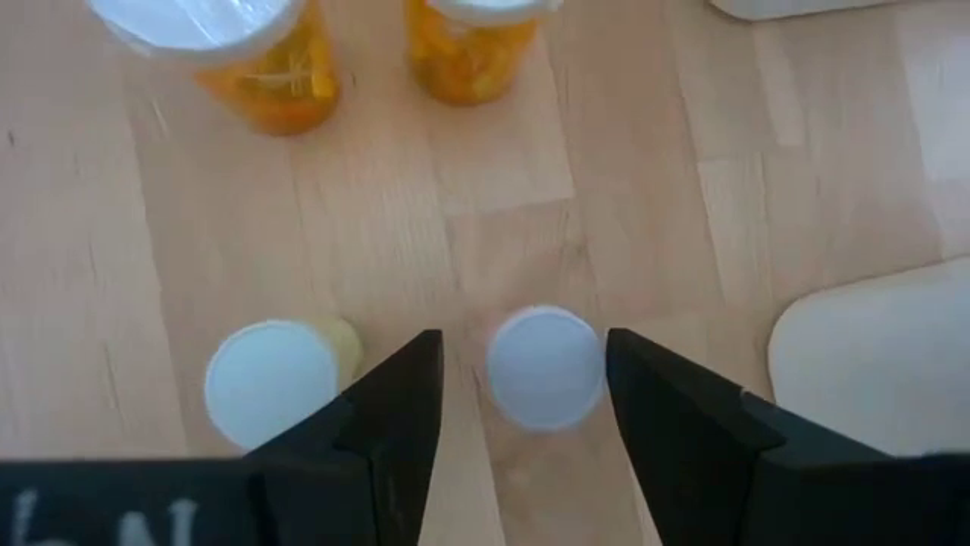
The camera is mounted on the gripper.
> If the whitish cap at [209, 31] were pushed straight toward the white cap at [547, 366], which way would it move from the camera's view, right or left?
Right.
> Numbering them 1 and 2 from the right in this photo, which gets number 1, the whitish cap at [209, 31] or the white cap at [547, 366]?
The white cap.
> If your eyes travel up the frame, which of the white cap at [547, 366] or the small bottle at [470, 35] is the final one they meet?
The small bottle.
